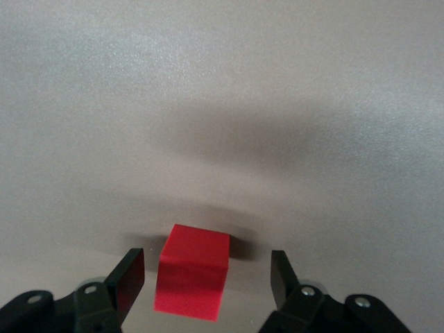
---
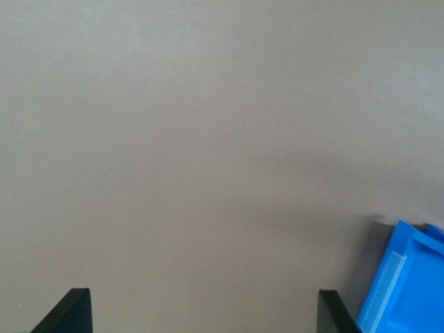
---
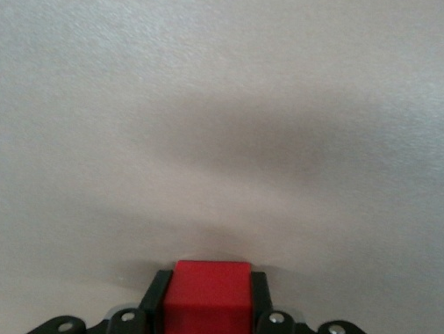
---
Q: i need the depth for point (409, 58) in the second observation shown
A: 592 millimeters.
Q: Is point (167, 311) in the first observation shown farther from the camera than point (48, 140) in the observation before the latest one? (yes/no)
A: No.
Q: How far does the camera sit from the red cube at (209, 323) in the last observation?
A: 131 millimeters.
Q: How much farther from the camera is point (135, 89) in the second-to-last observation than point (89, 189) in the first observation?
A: 459 millimeters.
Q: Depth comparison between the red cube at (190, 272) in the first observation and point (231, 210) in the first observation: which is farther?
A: Point (231, 210) in the first observation.
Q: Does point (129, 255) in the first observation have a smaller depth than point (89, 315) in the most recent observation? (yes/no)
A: Yes.
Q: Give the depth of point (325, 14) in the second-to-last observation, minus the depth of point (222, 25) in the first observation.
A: 451 millimeters.
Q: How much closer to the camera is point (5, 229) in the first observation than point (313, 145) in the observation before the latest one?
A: 457 millimeters.
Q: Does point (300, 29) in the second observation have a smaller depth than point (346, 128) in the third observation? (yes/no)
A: No.
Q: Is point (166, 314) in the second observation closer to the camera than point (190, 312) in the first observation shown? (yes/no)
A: No.
